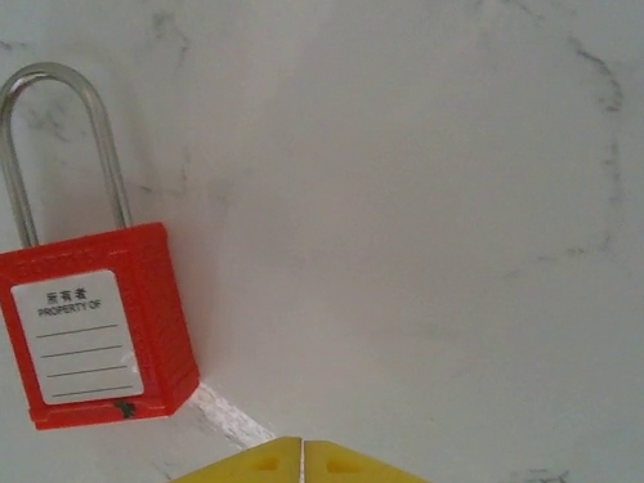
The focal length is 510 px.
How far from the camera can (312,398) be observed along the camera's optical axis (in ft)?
0.428

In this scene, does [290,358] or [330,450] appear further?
[290,358]

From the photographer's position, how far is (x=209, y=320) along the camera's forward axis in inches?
5.17

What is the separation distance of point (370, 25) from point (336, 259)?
0.178 ft

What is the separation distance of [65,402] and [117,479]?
3.9 centimetres

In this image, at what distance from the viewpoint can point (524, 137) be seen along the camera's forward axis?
0.116 m

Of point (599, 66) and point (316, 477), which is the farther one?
point (599, 66)

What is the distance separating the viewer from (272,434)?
0.133 m

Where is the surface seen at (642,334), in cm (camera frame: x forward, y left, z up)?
(11.8, -7.4, -2.1)

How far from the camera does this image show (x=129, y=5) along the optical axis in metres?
0.123

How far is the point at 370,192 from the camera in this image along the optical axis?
0.122 m

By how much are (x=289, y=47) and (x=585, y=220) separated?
78 millimetres

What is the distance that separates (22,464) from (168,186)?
9.8 cm

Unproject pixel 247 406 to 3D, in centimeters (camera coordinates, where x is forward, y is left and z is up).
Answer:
(13.3, 2.0, -4.4)

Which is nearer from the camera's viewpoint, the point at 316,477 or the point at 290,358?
the point at 316,477

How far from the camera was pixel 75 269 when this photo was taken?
0.112 m

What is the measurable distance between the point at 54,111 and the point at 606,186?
13.5 centimetres

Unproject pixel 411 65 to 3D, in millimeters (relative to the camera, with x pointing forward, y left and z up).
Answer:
(117, -20, 40)

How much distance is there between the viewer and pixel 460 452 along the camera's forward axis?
0.418 feet

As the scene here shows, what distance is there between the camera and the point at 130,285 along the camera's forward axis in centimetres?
11.2

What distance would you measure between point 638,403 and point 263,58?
12.0 cm
